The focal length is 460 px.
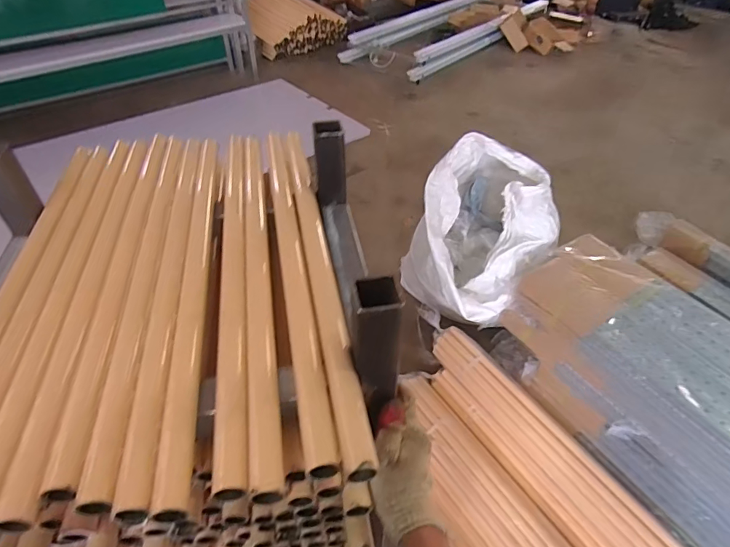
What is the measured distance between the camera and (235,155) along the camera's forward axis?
722 millimetres

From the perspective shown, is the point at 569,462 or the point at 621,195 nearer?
the point at 569,462

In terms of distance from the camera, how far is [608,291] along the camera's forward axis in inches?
53.06

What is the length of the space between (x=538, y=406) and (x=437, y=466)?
370mm

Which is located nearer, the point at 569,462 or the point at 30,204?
the point at 30,204

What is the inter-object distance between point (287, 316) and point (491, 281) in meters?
1.080

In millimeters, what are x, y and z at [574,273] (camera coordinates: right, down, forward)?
(625, -1, 1362)

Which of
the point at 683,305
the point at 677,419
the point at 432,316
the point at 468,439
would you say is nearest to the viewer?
the point at 677,419

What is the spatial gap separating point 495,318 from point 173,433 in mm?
1259

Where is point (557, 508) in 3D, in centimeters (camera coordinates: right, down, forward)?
(56.0, 68.6, 133.2)

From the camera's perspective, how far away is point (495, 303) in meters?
1.461

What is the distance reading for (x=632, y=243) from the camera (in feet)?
6.726

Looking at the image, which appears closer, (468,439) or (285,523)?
(285,523)

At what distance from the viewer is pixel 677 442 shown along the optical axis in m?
1.147

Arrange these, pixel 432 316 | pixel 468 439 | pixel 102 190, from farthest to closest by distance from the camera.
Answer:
pixel 432 316 → pixel 468 439 → pixel 102 190

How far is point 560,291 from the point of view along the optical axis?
1.365 metres

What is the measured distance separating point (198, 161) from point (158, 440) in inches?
18.10

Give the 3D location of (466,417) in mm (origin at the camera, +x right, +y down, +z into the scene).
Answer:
(335, 478, 1513)

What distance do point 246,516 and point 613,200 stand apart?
2.333m

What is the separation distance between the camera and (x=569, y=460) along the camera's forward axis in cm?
134.3

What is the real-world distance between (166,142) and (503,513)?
48.68 inches

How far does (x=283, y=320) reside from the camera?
1.565 ft

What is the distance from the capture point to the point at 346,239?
0.609m
